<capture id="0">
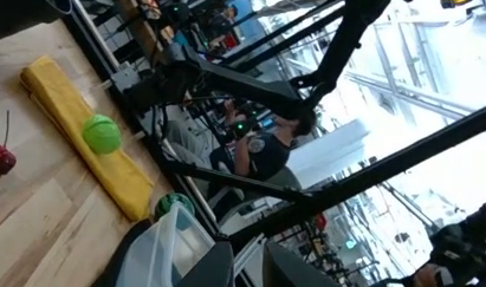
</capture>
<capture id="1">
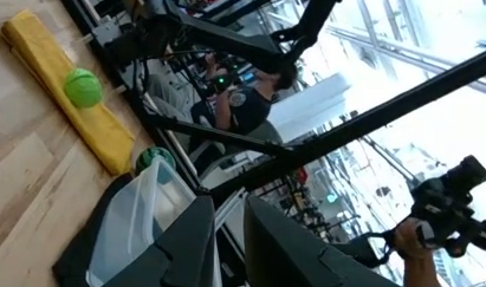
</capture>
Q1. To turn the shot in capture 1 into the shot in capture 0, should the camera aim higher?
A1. yes

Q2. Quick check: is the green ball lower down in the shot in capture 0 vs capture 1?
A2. yes

